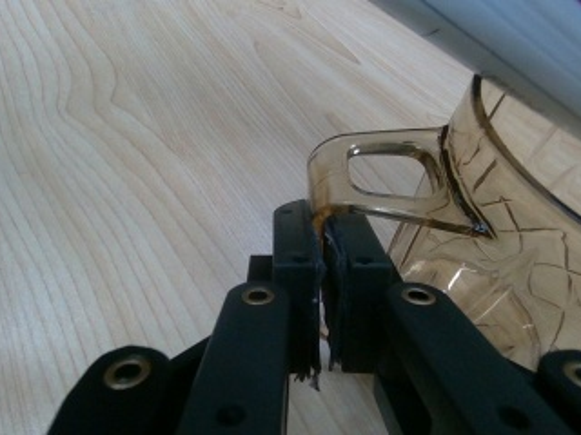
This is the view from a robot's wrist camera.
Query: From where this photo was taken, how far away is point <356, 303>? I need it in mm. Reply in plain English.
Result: Its depth is about 77 millimeters.
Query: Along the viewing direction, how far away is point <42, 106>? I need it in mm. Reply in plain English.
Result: It's about 221 millimeters away.
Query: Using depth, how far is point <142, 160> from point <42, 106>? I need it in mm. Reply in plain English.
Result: Best guess: 77 millimeters.
